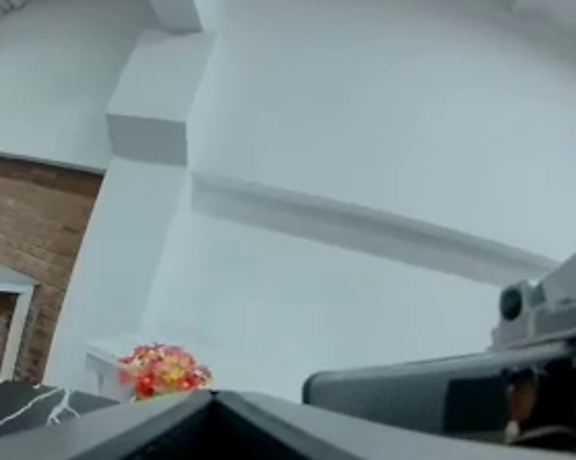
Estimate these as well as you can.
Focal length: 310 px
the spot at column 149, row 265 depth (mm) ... 1185
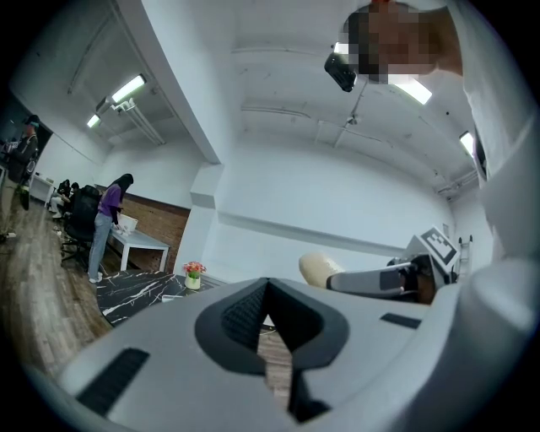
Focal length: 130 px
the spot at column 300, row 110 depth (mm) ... 1607
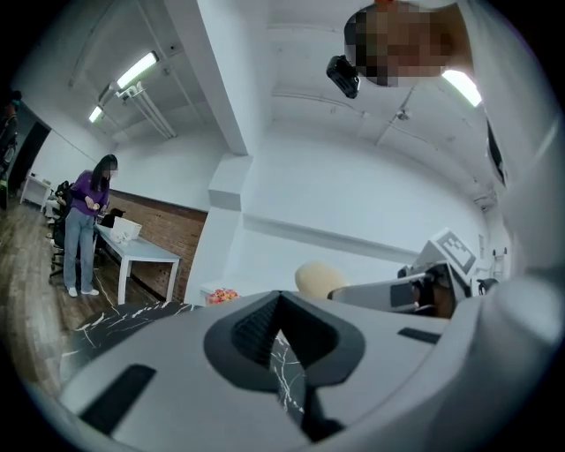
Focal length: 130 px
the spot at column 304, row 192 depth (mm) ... 1461
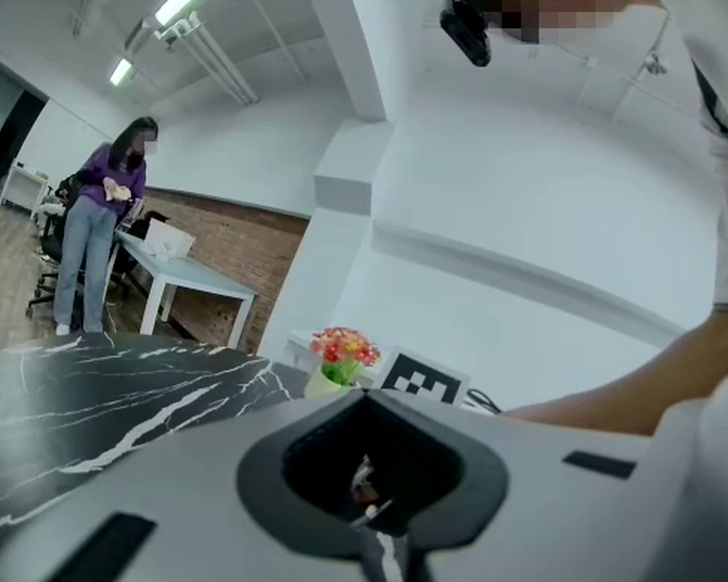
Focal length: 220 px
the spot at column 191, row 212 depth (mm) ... 2141
